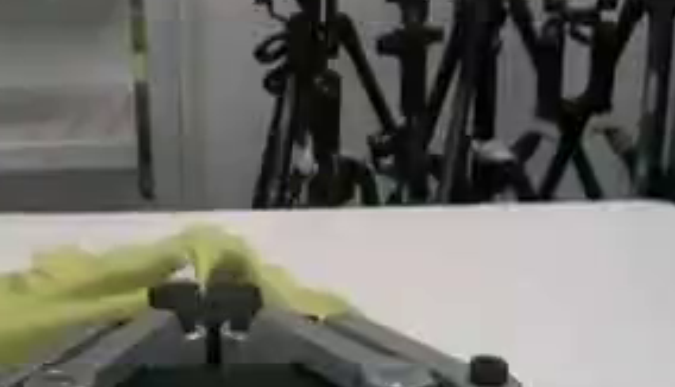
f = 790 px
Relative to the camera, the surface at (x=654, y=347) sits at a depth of 0.46 m.
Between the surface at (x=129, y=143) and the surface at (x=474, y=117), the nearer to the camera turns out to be the surface at (x=129, y=143).
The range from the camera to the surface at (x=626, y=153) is 1.41 m.
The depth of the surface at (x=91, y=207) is 1.43 m.
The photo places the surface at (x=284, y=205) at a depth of 1.20 m.
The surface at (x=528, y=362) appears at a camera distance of 0.44 m.
